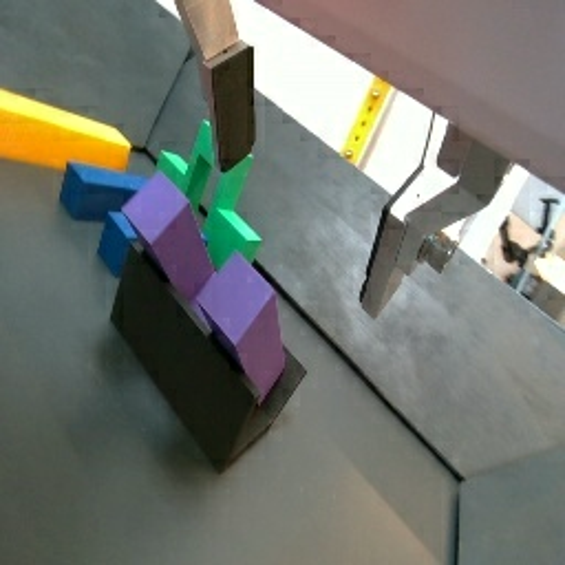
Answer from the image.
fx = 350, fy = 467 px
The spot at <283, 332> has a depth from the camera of 15 in.
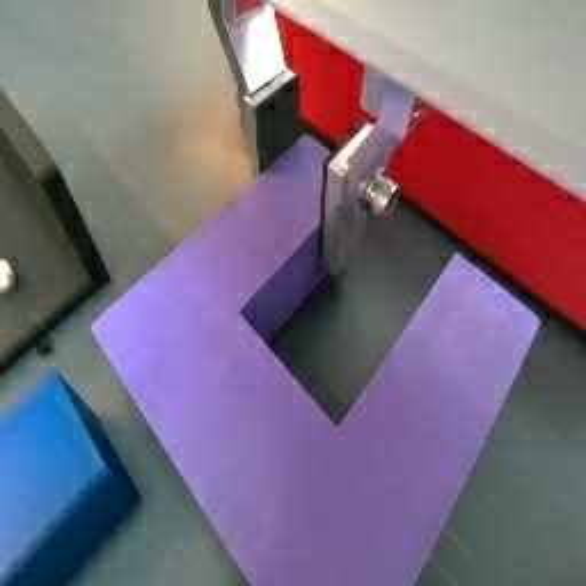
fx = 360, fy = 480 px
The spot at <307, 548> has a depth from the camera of 4 in.
